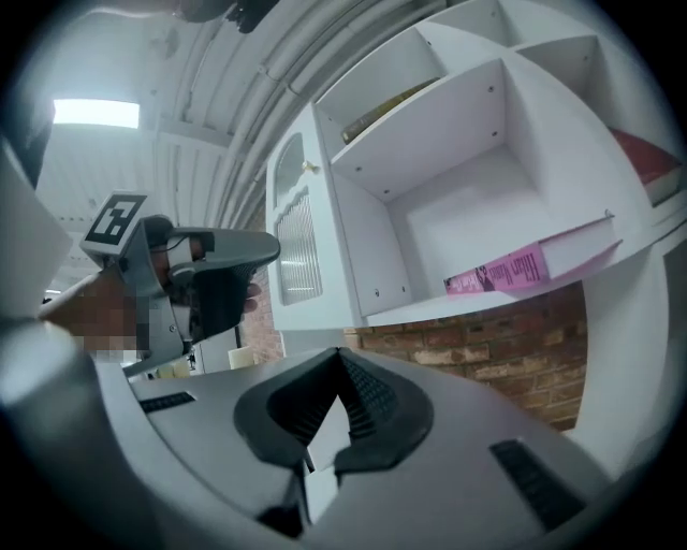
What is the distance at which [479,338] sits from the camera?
0.338 meters

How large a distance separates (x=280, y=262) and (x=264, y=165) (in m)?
1.220

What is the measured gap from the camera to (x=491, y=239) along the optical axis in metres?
0.284

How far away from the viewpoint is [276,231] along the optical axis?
1.470 feet

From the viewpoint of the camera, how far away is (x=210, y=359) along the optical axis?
1.633 meters

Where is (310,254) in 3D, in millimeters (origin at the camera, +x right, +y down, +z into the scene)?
(-60, -34, 328)

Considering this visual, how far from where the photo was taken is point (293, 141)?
441 mm

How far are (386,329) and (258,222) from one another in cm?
157.5

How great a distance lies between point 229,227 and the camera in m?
1.830

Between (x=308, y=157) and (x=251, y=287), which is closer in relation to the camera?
(x=251, y=287)

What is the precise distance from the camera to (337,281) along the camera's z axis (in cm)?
25.4

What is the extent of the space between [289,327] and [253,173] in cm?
148.7

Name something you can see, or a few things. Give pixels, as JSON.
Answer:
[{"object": "pink book", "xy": [514, 270]}]

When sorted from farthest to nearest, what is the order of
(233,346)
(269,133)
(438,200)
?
(233,346) > (269,133) > (438,200)

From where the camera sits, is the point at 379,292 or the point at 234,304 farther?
the point at 379,292

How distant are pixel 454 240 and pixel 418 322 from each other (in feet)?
0.876

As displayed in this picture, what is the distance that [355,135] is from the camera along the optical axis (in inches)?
10.25

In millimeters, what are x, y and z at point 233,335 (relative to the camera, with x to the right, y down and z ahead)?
(-1490, 912, 1949)
